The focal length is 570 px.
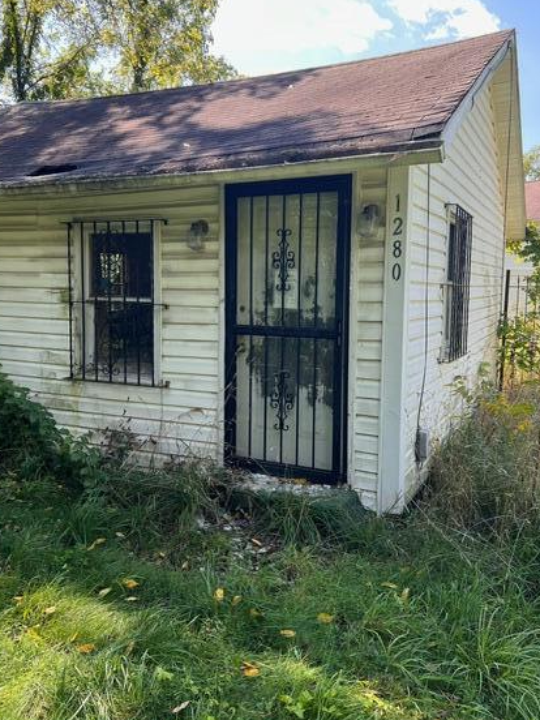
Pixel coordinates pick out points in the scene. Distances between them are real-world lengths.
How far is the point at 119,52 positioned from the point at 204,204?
15.3 meters

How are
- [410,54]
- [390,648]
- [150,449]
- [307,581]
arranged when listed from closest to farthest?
[390,648], [307,581], [150,449], [410,54]

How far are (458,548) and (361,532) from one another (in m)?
0.62

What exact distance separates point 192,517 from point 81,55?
1801 cm

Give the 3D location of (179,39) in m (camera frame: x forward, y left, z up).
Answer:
(16.01, 2.60, 9.19)

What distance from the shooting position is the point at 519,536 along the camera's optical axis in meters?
3.51

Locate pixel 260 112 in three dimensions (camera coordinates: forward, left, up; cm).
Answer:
(535, 9, 236)

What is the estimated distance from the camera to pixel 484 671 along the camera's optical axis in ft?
8.27

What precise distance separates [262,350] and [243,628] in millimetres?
2237

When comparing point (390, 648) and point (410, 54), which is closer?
point (390, 648)

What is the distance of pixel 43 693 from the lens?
2.27 metres

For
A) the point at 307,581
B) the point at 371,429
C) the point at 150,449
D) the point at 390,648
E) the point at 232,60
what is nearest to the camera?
the point at 390,648

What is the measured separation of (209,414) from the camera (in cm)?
468

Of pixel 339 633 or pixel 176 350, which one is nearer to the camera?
pixel 339 633

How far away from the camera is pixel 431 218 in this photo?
4.52m

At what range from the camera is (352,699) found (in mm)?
2303

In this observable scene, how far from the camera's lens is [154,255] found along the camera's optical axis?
4.73 m

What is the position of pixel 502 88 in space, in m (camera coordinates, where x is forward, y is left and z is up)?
(6.62, -2.77, 3.23)

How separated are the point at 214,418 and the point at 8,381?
178cm

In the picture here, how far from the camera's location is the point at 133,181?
416cm

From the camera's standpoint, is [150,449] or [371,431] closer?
[371,431]

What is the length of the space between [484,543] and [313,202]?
8.58 ft

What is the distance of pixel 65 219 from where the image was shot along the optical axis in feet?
16.5
